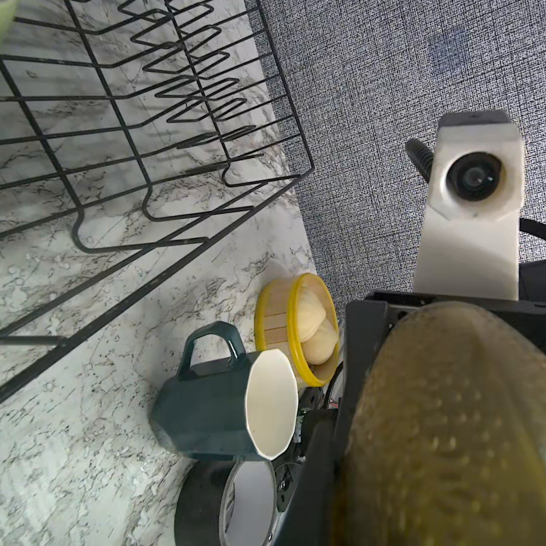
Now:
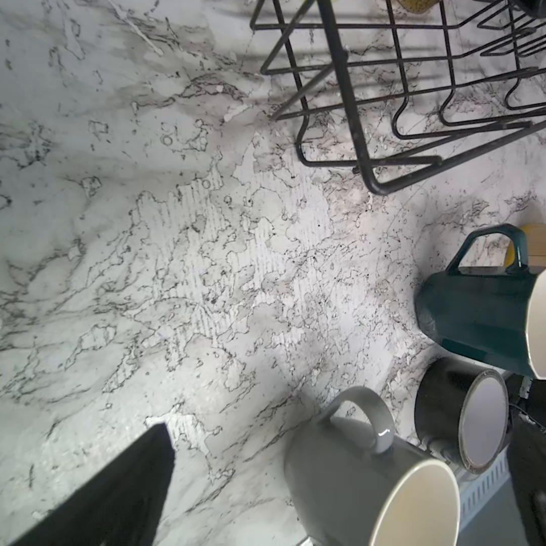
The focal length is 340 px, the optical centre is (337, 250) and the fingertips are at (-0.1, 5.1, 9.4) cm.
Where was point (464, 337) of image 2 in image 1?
[198, 445]
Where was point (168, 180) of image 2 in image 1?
out of view
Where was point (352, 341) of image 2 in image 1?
[56, 523]
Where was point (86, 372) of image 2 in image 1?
out of view
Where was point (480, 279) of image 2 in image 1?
[202, 382]
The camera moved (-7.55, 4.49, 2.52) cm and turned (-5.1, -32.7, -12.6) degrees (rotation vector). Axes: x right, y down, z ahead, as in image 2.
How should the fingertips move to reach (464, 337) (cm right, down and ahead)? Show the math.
Same point in image 1: (198, 445)
Lens distortion: small
Corrected for the turn = (198, 445) rotated by (5.1, 32.7, 12.6) degrees = (369, 382)
Shift in x = 369 - 464 = -95 px
Pixels from centre = 369 - 337 = 32 px
Depth = (focal length * move right - pixels from centre * move ahead) / shift = (340 * (-7.55) - 32 * 2.52) / (-95) = (-2567 - 80.64) / (-95) = -2647.64 / (-95) = 27.9 cm
Right of the camera ≈ 10.4 cm
Down from the camera ≈ 6.6 cm
From the fingertips = (right, down, depth) - fingertips = (10.4, 6.6, 27.9) - (-0.1, 5.1, 9.4) = (10.5, 1.5, 18.5) cm
Is that point where the fingertips would close? no
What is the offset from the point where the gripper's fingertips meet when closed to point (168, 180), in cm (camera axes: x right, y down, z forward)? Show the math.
Same point in image 1: out of view, so can't triangulate
Depth ≈ 20.0 cm
Right of the camera ≈ -10.0 cm
Down from the camera ≈ -3.8 cm
From the fingertips = (right, down, depth) - fingertips = (-10.0, -3.8, 20.0) - (-0.1, 5.1, 9.4) = (-9.9, -8.9, 10.6) cm
Is that point where the fingertips would close? no
